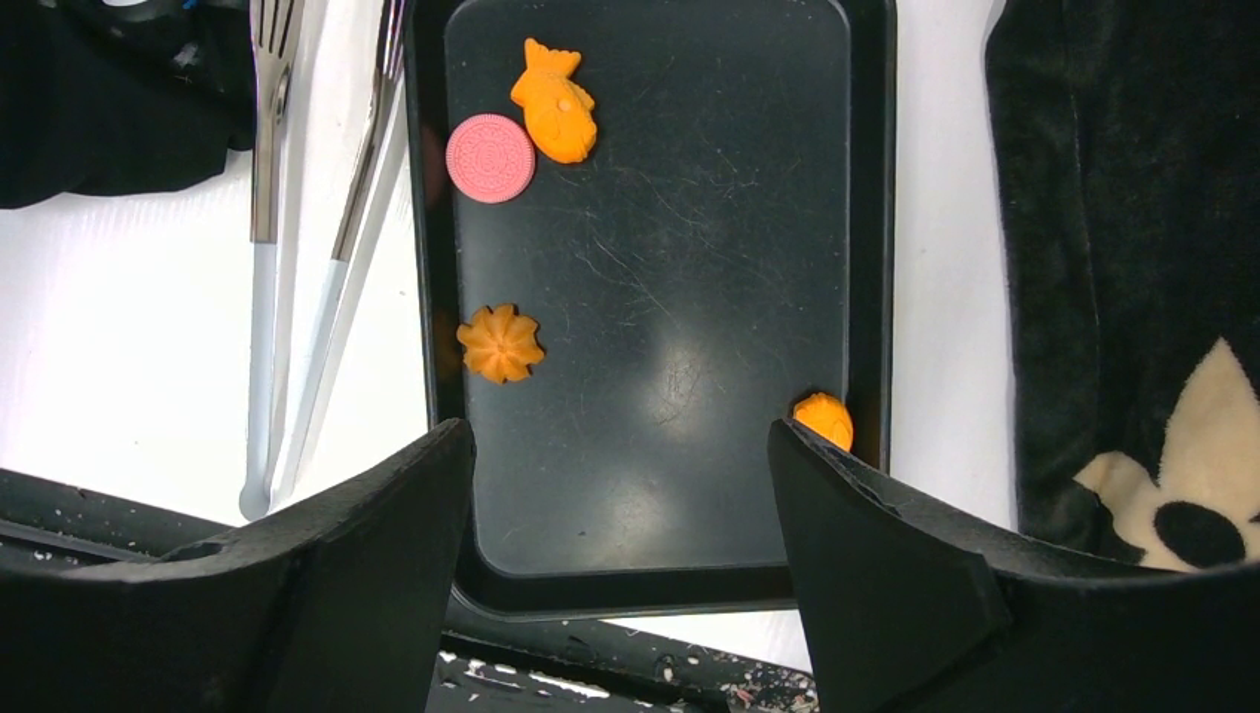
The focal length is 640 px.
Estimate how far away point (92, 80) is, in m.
0.28
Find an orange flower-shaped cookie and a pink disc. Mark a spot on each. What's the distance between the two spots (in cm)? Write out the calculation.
Orange flower-shaped cookie: pixel (497, 334), depth ≈ 33.7 cm
Pink disc: pixel (488, 147), depth ≈ 32.9 cm
Gap across the image ≈ 9.6 cm
Depth gap = 33.7 - 32.9 = 0.8 cm
Distance = √(gap across the image² + depth gap²) = √(9.6² + 0.8²) = 9.6 cm
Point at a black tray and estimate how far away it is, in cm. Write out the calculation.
Location: (688, 253)
Opposite edges: (422, 308), (890, 308)
Apparent span = 890 - 422 = 468 px
True span ≈ 23.9 cm
Distance from the camera = focal length · true span / apparent span = 640 · 23.9 / 468 = 32.7 cm
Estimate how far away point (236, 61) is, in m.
0.30
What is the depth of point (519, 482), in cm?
35.7
